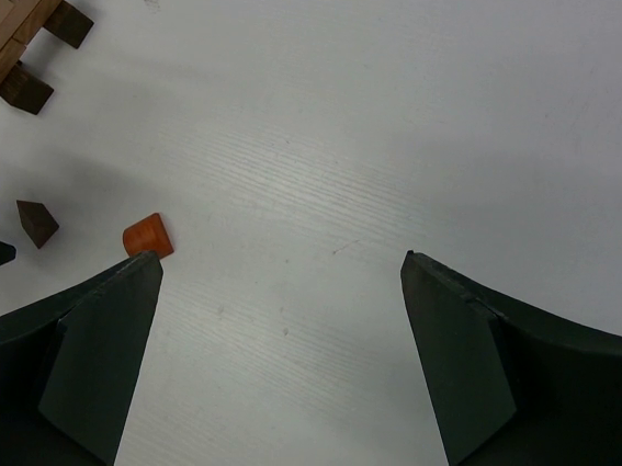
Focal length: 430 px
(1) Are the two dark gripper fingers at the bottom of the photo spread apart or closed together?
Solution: Spread apart
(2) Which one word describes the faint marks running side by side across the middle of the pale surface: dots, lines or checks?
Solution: Lines
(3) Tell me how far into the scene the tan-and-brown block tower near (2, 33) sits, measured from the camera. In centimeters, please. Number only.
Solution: 34.6
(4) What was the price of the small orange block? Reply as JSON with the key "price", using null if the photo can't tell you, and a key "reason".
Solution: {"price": null, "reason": "The photo can't show what the block cost."}
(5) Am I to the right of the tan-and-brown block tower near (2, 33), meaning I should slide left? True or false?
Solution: true
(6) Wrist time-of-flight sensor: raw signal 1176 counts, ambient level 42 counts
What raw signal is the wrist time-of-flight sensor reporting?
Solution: 1176 counts
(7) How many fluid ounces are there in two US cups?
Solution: 16 fluid ounces
